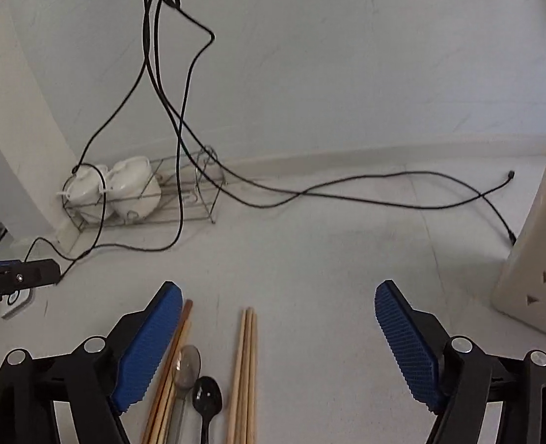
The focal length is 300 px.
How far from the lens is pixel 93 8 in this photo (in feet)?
0.988

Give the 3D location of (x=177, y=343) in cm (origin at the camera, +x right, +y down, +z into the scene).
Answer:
(-10.8, 13.8, 31.1)

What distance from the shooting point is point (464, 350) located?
2.68 inches

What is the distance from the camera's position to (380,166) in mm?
451

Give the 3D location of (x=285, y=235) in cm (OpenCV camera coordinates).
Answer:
(1.6, 1.8, 39.8)

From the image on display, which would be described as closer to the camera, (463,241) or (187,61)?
(463,241)

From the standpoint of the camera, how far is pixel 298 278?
1.127 ft

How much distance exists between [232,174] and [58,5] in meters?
0.431

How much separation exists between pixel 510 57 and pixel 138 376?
0.527 m

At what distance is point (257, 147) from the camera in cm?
46.0

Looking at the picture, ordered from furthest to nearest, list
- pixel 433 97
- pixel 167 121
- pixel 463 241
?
pixel 167 121
pixel 433 97
pixel 463 241

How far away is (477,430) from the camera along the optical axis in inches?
1.67

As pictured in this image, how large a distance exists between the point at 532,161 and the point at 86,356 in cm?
61.1

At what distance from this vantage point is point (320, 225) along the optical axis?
1.294ft

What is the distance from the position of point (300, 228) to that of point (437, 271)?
7.25 inches

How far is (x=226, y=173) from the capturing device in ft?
1.633

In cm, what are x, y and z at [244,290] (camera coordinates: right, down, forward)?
(-3.3, 8.1, 34.8)

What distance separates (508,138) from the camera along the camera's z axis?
1.236 feet

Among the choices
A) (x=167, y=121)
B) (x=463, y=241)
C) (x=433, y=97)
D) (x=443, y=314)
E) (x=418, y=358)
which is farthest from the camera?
(x=167, y=121)

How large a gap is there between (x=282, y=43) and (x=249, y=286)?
309mm

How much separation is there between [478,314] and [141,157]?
53.2 centimetres

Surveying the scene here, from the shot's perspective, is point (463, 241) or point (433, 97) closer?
point (463, 241)
